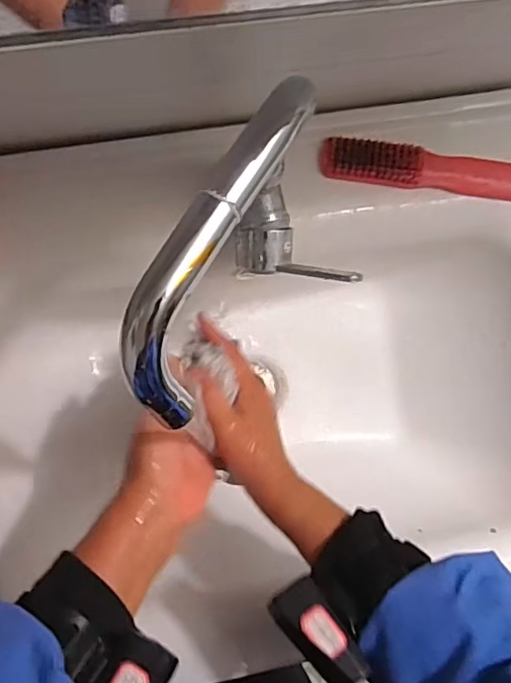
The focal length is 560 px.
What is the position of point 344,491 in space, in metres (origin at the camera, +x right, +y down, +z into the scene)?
(0.096, 0.172, 0.631)

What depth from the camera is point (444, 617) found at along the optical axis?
0.340 metres

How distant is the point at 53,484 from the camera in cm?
53.1

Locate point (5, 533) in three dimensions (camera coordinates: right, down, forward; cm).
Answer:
(-22.8, 17.6, 48.1)

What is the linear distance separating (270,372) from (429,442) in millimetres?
185

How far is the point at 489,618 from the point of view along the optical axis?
0.328 m

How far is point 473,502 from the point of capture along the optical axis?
1.931 feet

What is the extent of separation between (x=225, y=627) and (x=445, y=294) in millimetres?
386

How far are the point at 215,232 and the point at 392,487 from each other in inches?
17.49

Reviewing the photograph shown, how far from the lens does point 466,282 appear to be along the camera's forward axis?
1.927 feet

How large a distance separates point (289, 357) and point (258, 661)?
12.15 inches

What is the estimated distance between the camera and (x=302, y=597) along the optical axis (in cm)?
36.8

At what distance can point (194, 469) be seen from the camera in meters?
0.401

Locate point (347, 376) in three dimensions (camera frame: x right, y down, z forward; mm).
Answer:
(99, 44, 639)

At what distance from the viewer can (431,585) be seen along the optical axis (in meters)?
0.350

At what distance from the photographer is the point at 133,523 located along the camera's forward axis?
359mm
